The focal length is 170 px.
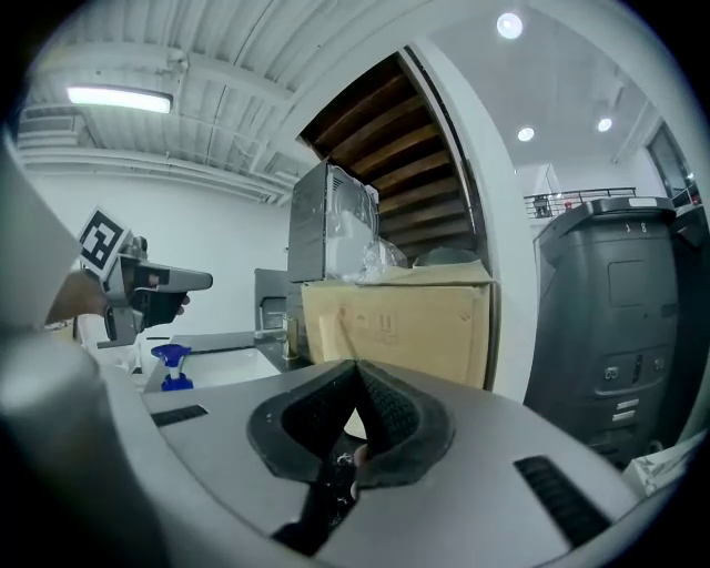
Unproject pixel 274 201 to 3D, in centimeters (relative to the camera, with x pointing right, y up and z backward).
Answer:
(-135.5, 127.5, -248.0)

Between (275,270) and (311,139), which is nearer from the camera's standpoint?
(311,139)

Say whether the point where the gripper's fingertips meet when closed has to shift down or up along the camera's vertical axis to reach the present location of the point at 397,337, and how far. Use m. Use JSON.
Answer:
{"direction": "down", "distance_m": 0.059}

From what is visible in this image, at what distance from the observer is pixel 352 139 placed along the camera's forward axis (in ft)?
4.68

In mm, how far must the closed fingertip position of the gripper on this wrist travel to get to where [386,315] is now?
216

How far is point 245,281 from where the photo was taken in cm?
217.7

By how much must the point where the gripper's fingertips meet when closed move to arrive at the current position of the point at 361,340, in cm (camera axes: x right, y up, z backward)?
(1.7, -8.6, -25.9)

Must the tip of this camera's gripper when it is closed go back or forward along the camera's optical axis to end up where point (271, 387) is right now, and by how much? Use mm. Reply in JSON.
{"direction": "back", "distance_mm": 38}

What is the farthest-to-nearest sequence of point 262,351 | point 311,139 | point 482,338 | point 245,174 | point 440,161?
point 245,174 → point 311,139 → point 440,161 → point 262,351 → point 482,338

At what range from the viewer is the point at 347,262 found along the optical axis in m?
1.01

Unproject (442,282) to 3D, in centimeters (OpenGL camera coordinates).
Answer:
(13.1, -0.6, -24.1)

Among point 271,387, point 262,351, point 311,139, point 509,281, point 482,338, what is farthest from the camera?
point 311,139

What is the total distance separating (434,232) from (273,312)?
244.4cm

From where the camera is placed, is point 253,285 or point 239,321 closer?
point 239,321

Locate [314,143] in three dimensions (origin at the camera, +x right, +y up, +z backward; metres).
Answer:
(-0.462, 1.484, -1.532)

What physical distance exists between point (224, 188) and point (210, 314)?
1759 mm

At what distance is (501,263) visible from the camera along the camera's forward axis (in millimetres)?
350

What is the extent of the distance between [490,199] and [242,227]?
2.81m

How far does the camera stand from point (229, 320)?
6.393 feet

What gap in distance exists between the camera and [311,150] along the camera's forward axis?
5.179ft

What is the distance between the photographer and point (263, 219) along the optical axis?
241.8cm

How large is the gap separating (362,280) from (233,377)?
52.0 cm

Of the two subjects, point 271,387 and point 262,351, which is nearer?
point 271,387

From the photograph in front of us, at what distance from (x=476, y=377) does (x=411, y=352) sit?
13.1cm

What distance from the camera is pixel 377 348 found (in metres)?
0.34

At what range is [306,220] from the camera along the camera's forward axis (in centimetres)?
109.3

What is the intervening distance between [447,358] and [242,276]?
2614 millimetres
